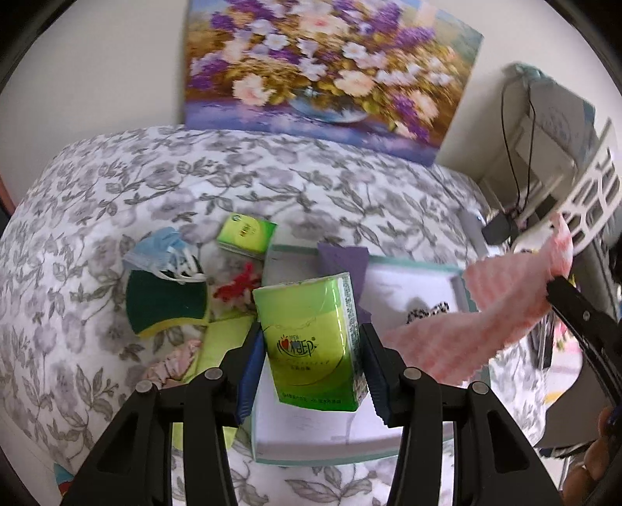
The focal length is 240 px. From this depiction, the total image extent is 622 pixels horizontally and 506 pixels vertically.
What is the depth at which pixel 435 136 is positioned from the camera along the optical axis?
17.34 inches

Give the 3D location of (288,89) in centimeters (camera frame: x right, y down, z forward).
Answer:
(-4.3, -35.5, 38.0)

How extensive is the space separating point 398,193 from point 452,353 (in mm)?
364

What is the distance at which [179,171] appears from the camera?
0.353 m

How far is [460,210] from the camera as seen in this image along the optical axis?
437mm

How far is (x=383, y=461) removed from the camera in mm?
190

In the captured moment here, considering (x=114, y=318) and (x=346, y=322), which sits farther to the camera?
(x=114, y=318)

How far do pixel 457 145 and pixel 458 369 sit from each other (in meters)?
0.632

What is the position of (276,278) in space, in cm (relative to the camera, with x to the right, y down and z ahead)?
(-3.9, 1.3, 28.1)

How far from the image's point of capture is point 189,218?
1.005 ft

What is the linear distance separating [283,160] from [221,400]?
0.414 meters

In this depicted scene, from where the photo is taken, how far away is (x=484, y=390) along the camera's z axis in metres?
0.060

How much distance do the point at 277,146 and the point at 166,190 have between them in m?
0.230

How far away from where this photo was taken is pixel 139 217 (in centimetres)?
28.8

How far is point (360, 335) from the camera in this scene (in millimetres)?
105

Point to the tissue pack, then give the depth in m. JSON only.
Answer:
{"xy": [311, 342], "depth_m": 0.099}

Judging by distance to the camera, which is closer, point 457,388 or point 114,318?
point 457,388

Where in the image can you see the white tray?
[458, 272]

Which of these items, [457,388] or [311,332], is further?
[311,332]
